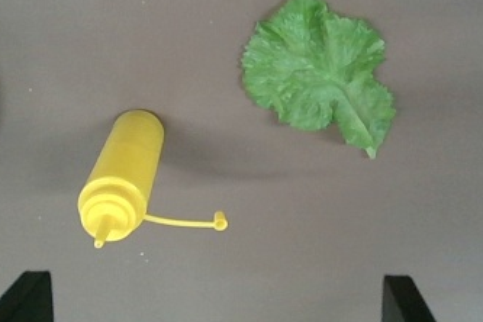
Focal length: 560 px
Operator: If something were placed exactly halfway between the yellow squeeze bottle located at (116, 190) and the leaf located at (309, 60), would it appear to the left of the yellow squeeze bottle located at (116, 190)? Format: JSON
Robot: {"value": "no"}
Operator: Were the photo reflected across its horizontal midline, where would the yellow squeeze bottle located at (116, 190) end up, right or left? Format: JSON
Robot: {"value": "left"}
